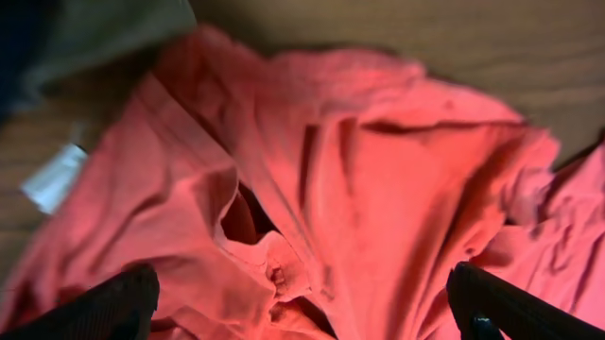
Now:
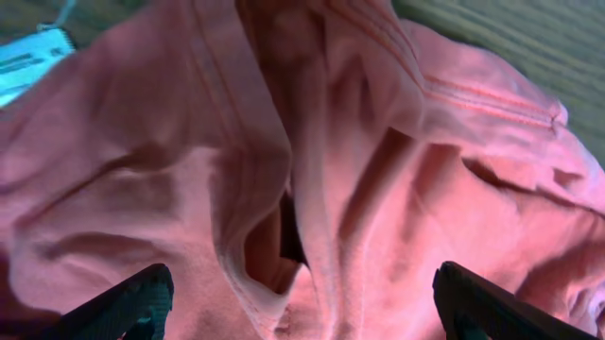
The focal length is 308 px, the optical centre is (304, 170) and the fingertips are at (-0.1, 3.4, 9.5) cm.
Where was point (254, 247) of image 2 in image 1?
[232, 227]
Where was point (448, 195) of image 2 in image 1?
[362, 153]
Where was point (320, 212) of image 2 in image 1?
[278, 196]
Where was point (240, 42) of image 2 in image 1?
[179, 110]
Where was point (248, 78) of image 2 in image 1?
[193, 131]
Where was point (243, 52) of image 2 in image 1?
[183, 115]
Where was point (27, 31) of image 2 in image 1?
[54, 151]
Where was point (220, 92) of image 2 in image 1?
[179, 144]
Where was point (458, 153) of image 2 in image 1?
[356, 122]
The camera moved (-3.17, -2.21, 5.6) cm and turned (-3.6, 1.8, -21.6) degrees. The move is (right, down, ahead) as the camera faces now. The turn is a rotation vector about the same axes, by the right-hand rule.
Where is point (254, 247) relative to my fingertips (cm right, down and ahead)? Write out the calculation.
In image 1: (232, 227)
Lens distortion: small
Without the rotation = (232, 227) rotated by (3.6, -1.8, 21.6) degrees = (210, 176)
Shift in y = 176 - 247 = -71 px
Pixels from centre = 176 - 170 = 6 px
Depth = (focal length * move down - pixels from centre * move ahead) / shift = (308 * (-2.21) - 6 * 5.6) / (-71) = (-680.68 - 33.6) / (-71) = -714.28 / (-71) = 10.1 cm
Right of the camera = (x - centre x) * depth / focal length = (254 - 304) * 10.1 / 308 = -1.6 cm
Down from the camera = (y - centre y) * depth / focal length = (247 - 170) * 10.1 / 308 = 2.5 cm
From the fingertips = (right, down, depth) - fingertips = (-1.6, 2.5, 10.1) - (-0.1, 3.4, 9.5) = (-1.5, -0.9, 0.6) cm
Between the fingers? maybe
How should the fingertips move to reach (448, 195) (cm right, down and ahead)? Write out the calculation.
In image 1: (362, 153)
Lens distortion: small
Without the rotation = (362, 153) rotated by (3.6, -1.8, 21.6) degrees = (358, 155)
Shift in x = 358 - 448 = -90 px
Pixels from centre = 358 - 304 = 54 px
Depth = (focal length * move right - pixels from centre * move ahead) / shift = (308 * (-3.17) - 54 * 5.6) / (-90) = (-976.36 - 302.4) / (-90) = -1278.76 / (-90) = 14.2 cm
Right of the camera = (x - centre x) * depth / focal length = (448 - 304) * 14.2 / 308 = 6.6 cm
Down from the camera = (y - centre y) * depth / focal length = (195 - 170) * 14.2 / 308 = 1.2 cm
From the fingertips = (right, down, depth) - fingertips = (6.6, 1.2, 14.2) - (-0.1, 3.4, 9.5) = (6.7, -2.2, 4.7) cm
Between the fingers? no
